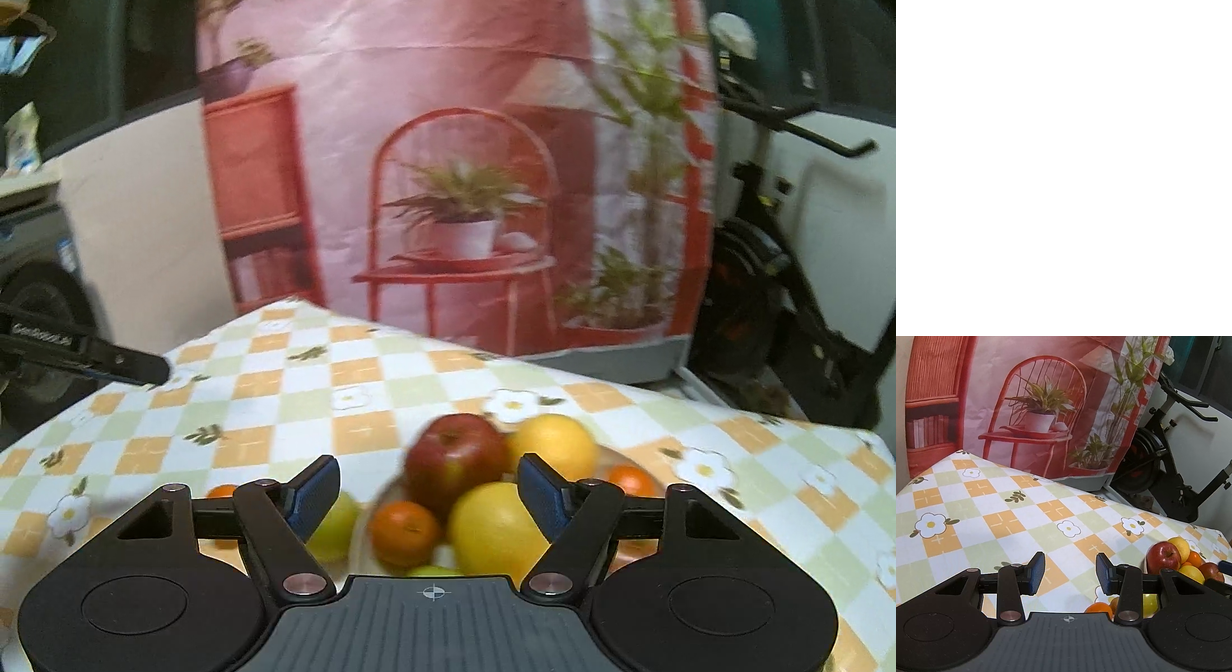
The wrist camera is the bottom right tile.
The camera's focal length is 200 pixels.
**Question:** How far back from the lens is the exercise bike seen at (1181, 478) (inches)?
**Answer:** 39.0 in

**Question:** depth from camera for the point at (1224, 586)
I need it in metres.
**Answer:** 0.162 m

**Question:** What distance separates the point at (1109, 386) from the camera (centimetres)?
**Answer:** 85.0 cm

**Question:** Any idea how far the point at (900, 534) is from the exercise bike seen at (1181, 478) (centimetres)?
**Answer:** 120.2 cm

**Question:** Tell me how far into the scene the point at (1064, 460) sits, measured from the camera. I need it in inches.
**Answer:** 39.8 in

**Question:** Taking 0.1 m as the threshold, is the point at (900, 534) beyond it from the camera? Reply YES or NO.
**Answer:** YES

